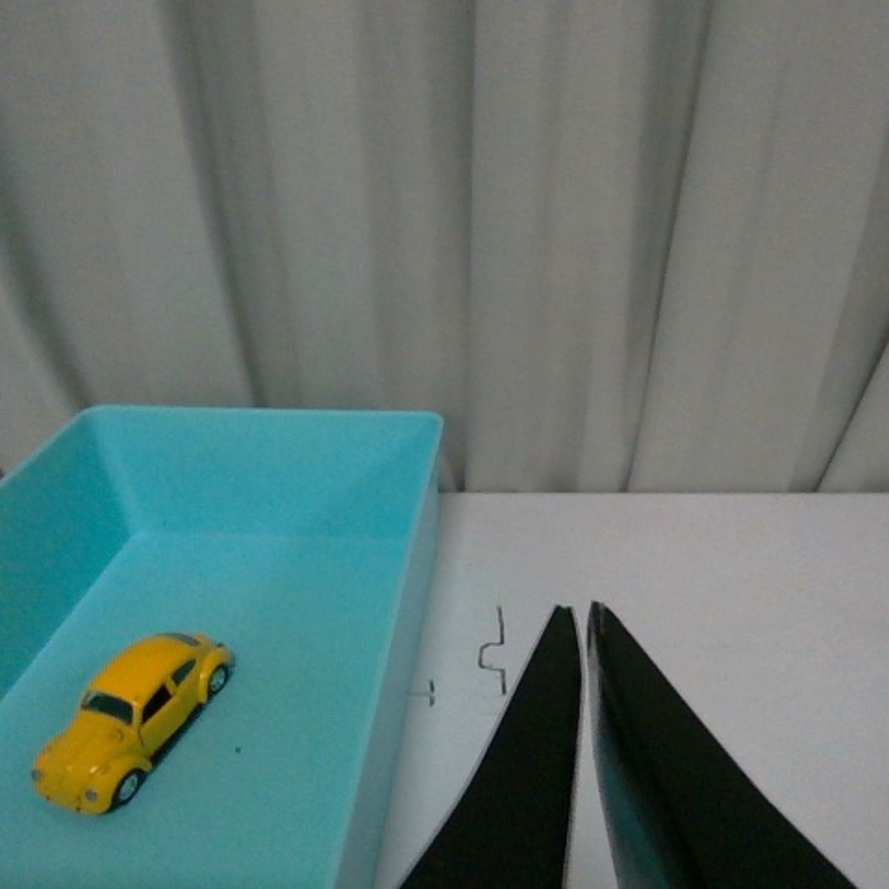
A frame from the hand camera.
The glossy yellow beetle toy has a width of 4.7 cm.
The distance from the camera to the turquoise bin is 52.2 cm.
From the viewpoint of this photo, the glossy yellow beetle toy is 35.6 cm away.
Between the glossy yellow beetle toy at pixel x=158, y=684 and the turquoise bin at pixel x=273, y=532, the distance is 17.6 cm.
